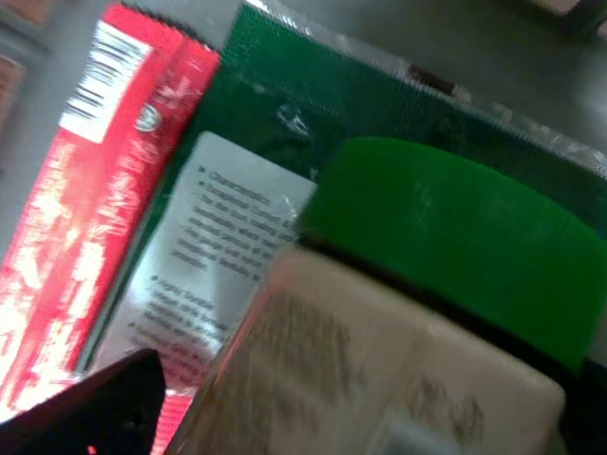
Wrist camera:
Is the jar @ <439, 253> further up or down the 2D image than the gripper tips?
Up.
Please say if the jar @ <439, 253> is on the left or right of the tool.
Right.
